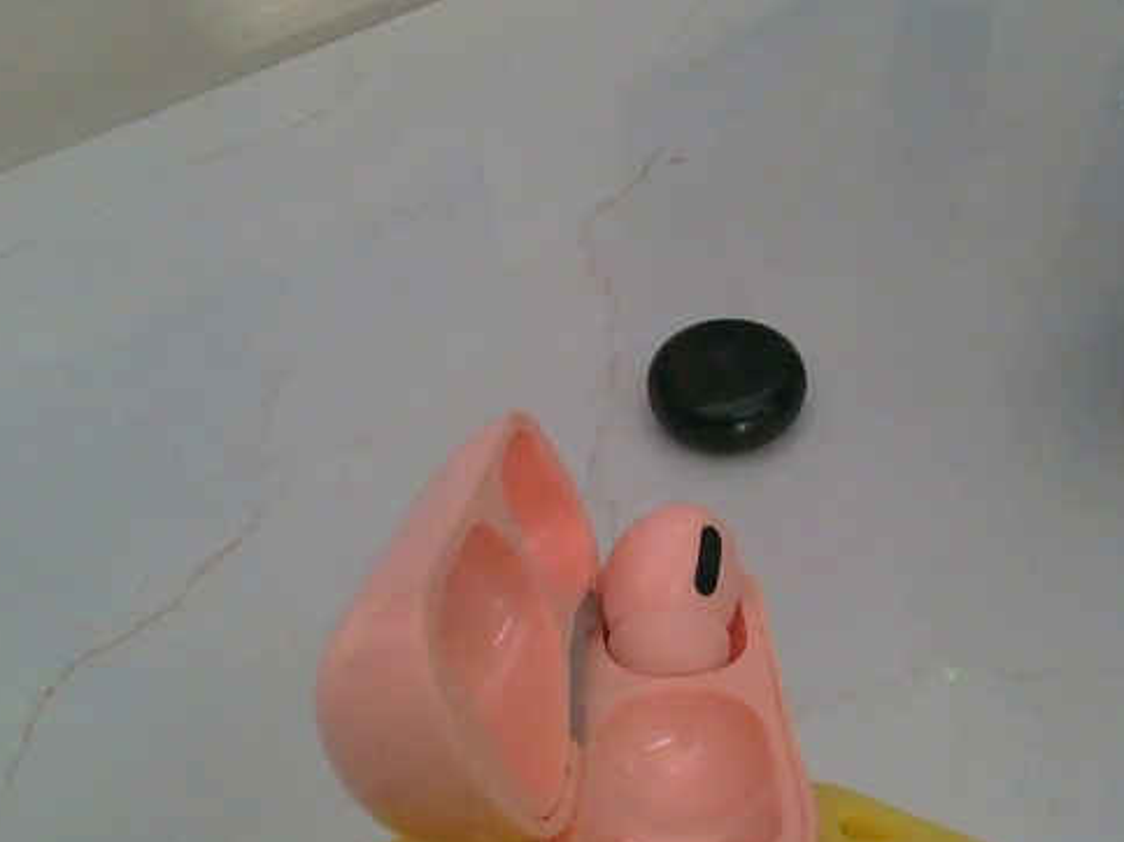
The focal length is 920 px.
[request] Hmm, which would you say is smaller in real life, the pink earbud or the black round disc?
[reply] The pink earbud.
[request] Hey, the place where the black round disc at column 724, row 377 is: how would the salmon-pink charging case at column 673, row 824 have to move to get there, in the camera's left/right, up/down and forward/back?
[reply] 0.016 m to the right, 0.061 m up and 0.210 m forward.
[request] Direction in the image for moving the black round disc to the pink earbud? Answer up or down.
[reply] Down.
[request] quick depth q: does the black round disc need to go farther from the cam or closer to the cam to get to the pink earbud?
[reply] Closer.
